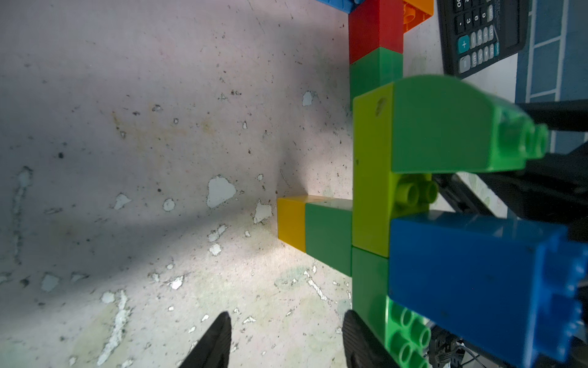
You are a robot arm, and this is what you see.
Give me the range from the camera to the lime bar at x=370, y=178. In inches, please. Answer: 3.5 in
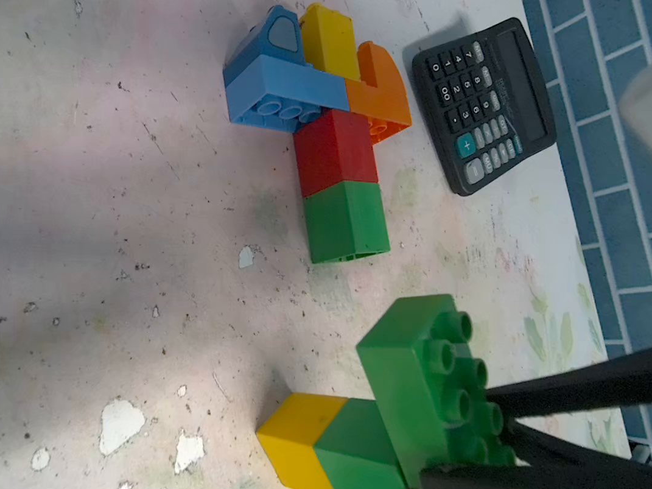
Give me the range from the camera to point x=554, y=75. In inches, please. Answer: 26.8 in
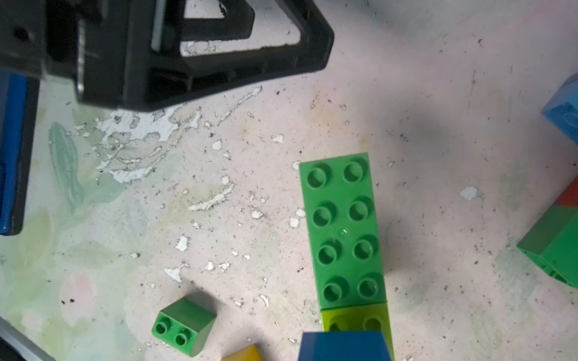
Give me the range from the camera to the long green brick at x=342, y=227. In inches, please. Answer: 5.4 in
